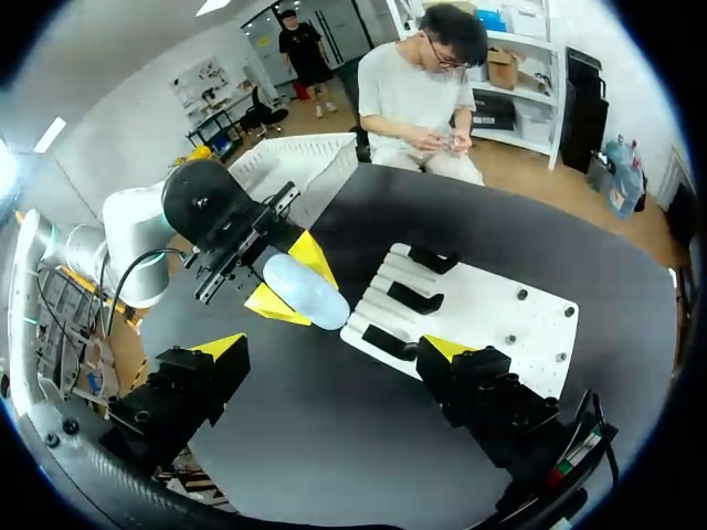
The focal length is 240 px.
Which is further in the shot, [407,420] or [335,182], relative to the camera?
[335,182]

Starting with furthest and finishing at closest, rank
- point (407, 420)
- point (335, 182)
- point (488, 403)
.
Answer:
1. point (335, 182)
2. point (407, 420)
3. point (488, 403)

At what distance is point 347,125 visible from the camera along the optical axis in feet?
7.648

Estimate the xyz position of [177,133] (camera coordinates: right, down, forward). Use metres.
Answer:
(-2.687, -2.053, 2.739)

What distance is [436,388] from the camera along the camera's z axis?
8.9 centimetres

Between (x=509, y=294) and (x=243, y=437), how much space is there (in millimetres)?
409

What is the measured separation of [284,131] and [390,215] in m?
3.126

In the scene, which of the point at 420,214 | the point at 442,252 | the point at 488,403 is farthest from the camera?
the point at 420,214

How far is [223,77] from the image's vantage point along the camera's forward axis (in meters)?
2.994

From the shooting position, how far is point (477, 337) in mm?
225

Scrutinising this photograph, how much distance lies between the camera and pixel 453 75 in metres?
0.616

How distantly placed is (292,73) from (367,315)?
4.969 meters

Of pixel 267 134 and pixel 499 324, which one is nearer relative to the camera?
pixel 499 324

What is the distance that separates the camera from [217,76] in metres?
2.877

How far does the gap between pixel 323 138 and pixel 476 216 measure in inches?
14.85

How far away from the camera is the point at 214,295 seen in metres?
0.410

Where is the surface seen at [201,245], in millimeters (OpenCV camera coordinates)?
(-119, -10, 176)

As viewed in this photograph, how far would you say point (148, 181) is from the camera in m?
2.584

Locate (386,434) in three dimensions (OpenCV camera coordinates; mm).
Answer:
(50, 197, 202)

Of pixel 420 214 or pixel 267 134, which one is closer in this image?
pixel 420 214

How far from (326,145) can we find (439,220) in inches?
12.74

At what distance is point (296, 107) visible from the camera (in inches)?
139.77

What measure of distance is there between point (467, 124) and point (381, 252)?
830mm
